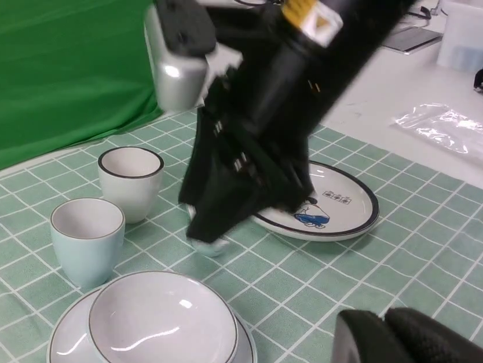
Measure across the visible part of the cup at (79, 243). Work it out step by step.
Actual size ~ 6.7 cm
Edges: (52, 243), (122, 243)
Apparent size = 122 - 52 = 70 px
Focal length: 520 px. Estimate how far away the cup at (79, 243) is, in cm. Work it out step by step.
Depth = focal length * actual size / apparent size = 520 * 6.7 / 70 = 49.8 cm
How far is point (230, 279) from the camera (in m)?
0.57
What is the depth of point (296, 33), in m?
0.27
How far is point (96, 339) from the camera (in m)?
0.46
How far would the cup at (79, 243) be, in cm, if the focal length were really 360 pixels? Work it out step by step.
Depth = focal length * actual size / apparent size = 360 * 6.7 / 70 = 34.5 cm
